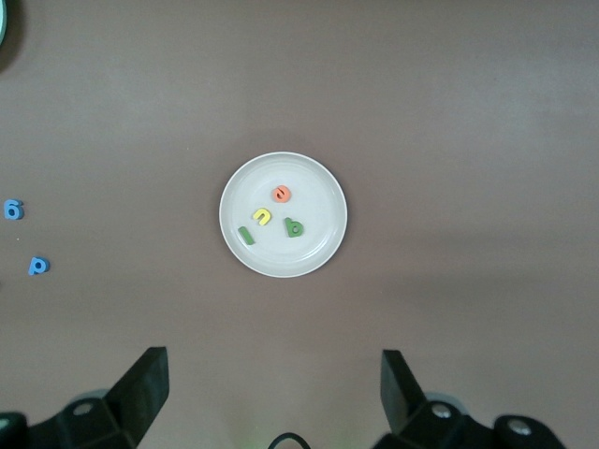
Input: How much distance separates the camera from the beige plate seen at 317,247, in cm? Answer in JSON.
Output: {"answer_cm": 58.8}
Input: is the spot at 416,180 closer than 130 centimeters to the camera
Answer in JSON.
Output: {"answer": true}
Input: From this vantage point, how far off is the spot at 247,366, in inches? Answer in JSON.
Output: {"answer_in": 25.3}
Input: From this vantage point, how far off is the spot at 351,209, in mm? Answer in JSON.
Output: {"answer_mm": 583}
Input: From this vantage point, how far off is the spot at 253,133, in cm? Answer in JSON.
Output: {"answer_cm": 56.1}
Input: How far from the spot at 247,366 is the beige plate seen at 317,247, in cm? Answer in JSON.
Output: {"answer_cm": 25.3}
